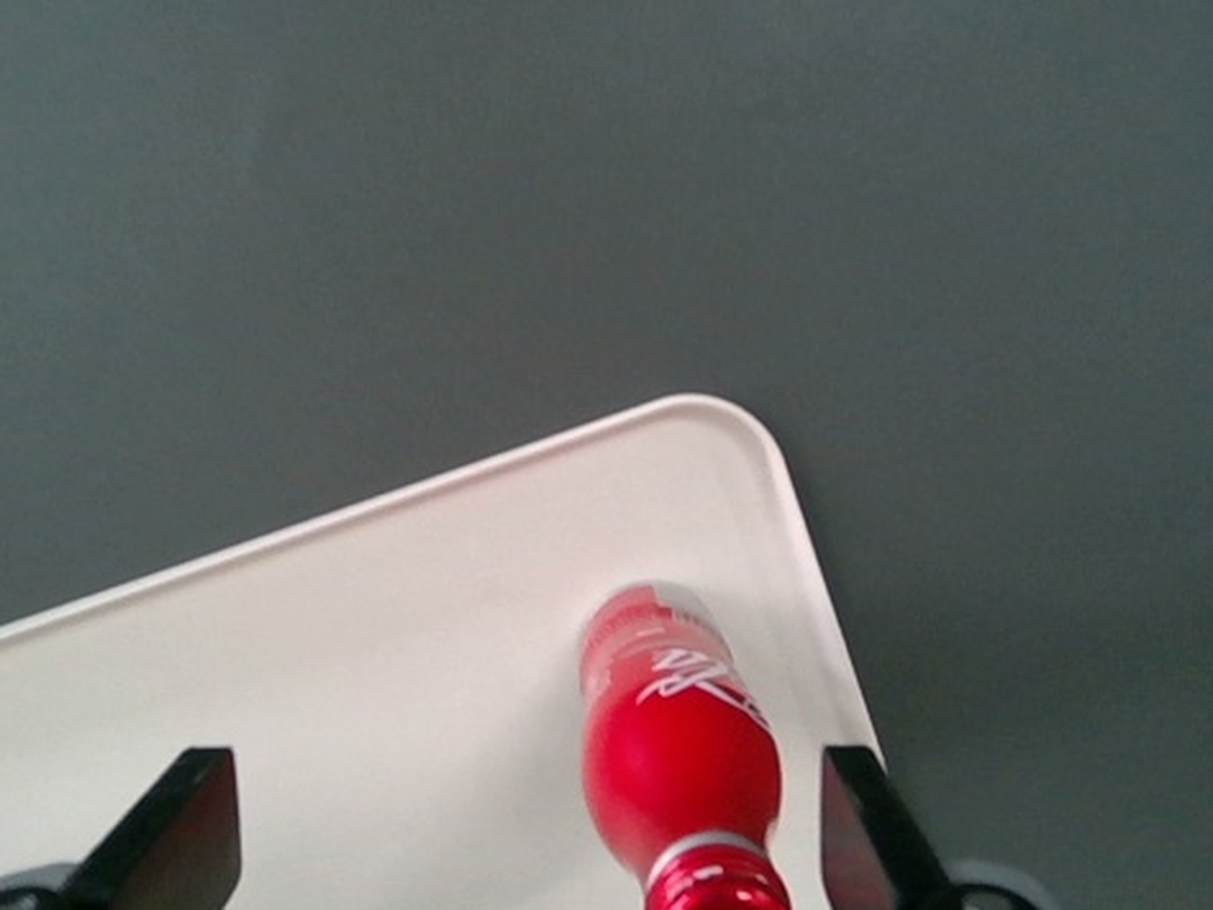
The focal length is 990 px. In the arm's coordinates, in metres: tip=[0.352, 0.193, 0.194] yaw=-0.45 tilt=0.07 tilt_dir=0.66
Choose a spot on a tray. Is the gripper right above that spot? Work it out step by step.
Tray: at (311, 683)
Spot straight below the gripper: (540, 535)
Offset right in the picture ≈ -0.085 m
Offset up in the picture ≈ -0.053 m
Picture right, in the arm's axes = (cos(yaw), sin(yaw)) = (cos(-0.45), sin(-0.45)) = (0.900, -0.435)
Picture up, in the arm's axes = (-sin(yaw), cos(yaw)) = (0.435, 0.900)
Move = offset right × picture right + offset up × picture up = -0.085 × (0.900, -0.435) + (-0.053) × (0.435, 0.900) = (-0.100, -0.011) m
Goal = tip + move = (0.352, 0.193) + (-0.100, -0.011) = (0.252, 0.182) m
Distance to move = √((-0.100)² + (-0.011)²) = 0.101 m
Lined up (within 0.02 m)? 0.101 ≥ 0.02, so no
